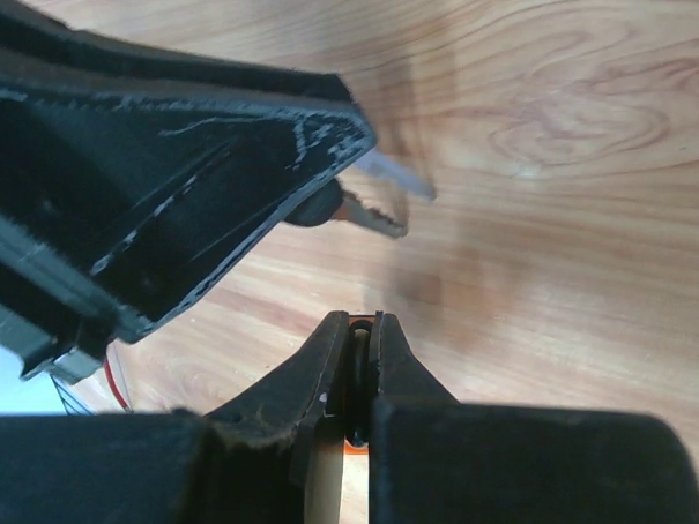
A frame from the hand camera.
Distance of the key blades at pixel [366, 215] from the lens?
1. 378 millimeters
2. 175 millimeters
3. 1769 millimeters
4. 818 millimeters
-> 2
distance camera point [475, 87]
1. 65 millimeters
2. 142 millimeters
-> 2
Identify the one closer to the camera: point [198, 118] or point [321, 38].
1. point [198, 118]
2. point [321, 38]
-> 1
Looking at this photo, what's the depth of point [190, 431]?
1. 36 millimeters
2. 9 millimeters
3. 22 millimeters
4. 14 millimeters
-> 1
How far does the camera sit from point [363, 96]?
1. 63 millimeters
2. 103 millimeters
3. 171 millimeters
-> 3
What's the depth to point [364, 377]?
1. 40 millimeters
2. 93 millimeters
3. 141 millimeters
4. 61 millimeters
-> 2
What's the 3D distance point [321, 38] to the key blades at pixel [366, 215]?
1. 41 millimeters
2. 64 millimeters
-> 2
